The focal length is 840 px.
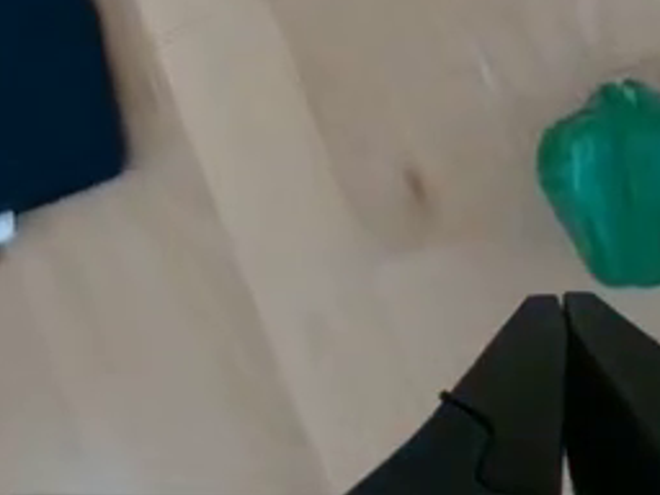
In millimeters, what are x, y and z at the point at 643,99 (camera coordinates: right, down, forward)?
(85, -40, 213)

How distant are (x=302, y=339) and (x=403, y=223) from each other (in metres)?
0.058

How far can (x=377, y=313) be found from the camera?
29.1cm

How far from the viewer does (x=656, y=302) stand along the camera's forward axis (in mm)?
253

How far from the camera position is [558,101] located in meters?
0.250

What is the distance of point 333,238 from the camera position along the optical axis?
0.291 metres

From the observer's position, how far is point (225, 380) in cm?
32.2

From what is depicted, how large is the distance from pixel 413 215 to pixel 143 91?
0.106 meters

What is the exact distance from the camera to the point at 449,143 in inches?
10.49

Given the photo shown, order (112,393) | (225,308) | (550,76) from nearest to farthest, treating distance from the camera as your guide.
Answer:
1. (550,76)
2. (225,308)
3. (112,393)

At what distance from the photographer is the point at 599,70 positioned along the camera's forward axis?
0.242 metres

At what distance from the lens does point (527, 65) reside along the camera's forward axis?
0.250m

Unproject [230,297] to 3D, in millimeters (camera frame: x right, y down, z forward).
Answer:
(-34, 17, 312)

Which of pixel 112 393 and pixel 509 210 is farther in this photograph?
pixel 112 393

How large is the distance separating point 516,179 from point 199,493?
0.176 meters

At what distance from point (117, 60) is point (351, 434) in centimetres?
15.6

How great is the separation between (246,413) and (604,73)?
17.9 cm

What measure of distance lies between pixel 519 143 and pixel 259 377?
0.426ft

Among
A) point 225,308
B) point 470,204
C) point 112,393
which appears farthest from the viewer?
point 112,393

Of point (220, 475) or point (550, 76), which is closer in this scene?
point (550, 76)

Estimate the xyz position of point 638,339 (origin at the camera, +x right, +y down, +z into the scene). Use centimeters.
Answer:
(3.2, 1.0, 8.5)

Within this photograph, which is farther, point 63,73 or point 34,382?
point 34,382

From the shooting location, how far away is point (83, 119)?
30.5cm
